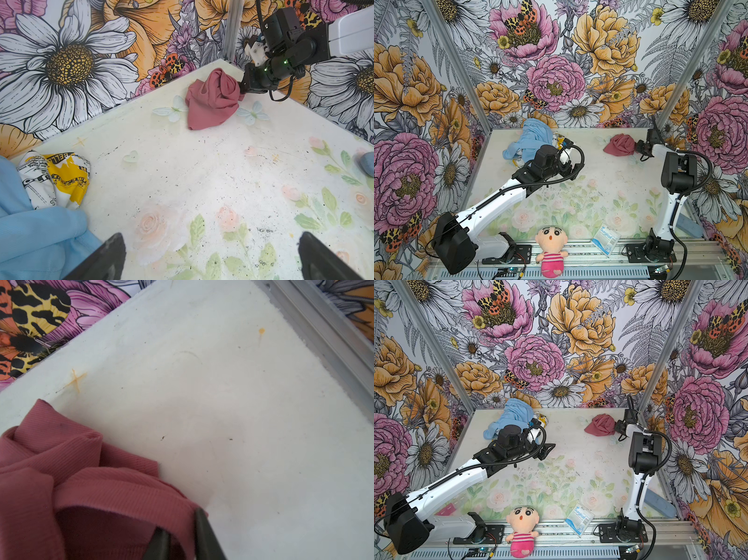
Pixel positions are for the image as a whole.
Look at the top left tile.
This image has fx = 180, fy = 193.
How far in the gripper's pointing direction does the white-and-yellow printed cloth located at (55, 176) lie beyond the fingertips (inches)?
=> 7.8
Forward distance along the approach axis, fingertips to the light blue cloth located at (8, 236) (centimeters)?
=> 9.0
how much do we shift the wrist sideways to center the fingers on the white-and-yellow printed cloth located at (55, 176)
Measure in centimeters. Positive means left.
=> 27.7
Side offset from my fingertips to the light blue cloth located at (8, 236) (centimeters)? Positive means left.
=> 25.4
